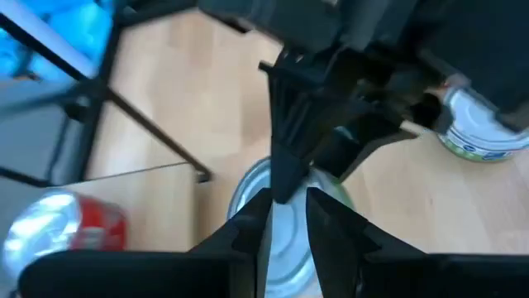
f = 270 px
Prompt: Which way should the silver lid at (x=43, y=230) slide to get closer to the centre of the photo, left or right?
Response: right

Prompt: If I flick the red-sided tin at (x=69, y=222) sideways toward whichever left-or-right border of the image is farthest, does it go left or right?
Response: right

